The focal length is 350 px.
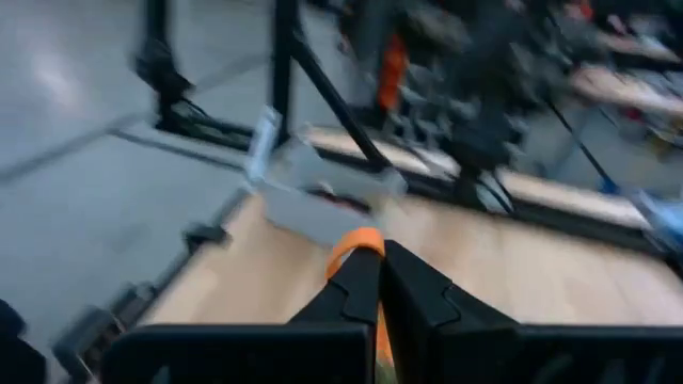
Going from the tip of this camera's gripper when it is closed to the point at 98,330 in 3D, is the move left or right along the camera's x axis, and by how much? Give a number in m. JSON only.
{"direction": "left", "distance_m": 0.235}

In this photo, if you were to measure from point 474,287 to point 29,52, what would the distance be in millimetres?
4226

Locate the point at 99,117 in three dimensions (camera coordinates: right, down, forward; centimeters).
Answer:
(-168.1, -52.6, 236.2)

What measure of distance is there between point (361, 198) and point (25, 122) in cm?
265.5

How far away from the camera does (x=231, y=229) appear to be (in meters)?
0.51

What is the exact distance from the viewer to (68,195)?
1693mm

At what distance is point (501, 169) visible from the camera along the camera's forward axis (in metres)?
0.59

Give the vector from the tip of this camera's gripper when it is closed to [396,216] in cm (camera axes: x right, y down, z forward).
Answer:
(8.2, 2.0, 49.0)

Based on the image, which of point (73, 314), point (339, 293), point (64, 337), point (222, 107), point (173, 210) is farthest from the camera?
point (222, 107)

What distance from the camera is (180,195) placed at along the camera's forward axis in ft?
5.93

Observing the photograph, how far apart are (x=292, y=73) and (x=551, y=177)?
251.5 centimetres

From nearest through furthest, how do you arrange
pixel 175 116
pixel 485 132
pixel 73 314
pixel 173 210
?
pixel 485 132 < pixel 175 116 < pixel 73 314 < pixel 173 210

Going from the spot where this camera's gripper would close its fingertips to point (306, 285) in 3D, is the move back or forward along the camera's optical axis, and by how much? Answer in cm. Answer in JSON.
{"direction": "forward", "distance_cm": 34.2}

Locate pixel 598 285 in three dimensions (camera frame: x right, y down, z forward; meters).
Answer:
(0.390, 0.140, 0.524)

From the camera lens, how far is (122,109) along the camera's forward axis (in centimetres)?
250.8

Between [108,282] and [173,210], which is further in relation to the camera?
[173,210]

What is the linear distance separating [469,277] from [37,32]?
485.8 cm

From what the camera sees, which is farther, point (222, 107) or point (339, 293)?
point (222, 107)

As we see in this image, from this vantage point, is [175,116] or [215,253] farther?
[175,116]

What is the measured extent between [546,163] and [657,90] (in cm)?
82.9

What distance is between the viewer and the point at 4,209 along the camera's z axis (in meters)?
1.56

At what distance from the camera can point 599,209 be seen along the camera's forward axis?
0.68m

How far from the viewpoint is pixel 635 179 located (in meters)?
2.70

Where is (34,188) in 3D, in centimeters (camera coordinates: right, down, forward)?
(-153.7, -2.9, 170.2)

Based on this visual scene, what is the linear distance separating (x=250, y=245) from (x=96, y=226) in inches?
57.12

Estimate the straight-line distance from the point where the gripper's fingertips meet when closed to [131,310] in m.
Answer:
0.38

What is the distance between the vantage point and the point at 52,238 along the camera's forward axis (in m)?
1.46
